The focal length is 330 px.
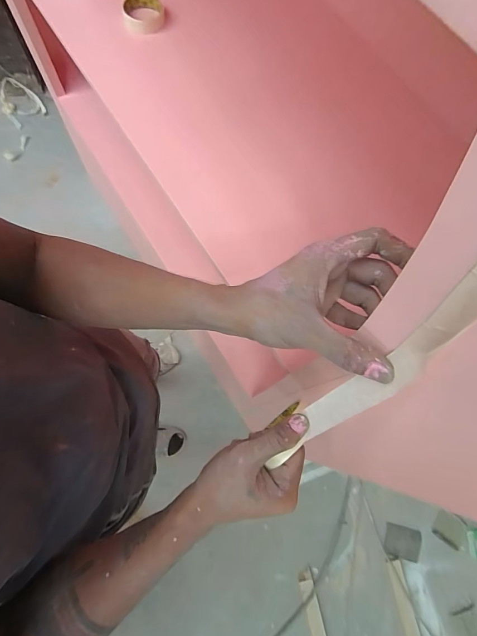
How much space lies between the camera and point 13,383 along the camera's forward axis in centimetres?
28.3

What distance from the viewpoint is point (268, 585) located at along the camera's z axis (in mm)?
1199

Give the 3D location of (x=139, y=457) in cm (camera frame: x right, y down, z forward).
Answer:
(-15.6, 21.9, 51.7)

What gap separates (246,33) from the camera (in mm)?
854

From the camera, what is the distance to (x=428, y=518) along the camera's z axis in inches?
51.46

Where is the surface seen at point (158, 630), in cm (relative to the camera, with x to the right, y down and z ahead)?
(-27.9, 109.1, 115.0)

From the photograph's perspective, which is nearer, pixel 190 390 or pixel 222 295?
pixel 222 295

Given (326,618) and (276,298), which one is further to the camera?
(326,618)

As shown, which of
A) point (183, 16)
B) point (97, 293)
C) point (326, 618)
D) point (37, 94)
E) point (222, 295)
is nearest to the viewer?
point (222, 295)

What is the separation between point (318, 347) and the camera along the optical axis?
242 millimetres

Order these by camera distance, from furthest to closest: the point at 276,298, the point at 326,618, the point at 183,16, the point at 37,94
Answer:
the point at 37,94, the point at 326,618, the point at 183,16, the point at 276,298

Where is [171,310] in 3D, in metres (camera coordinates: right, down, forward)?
(-0.062, -0.007, 0.307)

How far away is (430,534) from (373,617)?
361 millimetres

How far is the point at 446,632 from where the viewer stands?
121.5 cm

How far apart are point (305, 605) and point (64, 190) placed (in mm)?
2085

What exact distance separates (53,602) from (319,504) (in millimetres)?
1143

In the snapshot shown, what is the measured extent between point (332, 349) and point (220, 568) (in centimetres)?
135.6

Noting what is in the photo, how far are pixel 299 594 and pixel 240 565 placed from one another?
22.4 centimetres

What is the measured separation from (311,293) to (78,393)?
0.286m

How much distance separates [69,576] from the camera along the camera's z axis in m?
0.323

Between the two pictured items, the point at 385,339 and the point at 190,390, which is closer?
the point at 385,339

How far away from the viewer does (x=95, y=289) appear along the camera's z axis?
1.084 ft

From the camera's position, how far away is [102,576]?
1.021ft
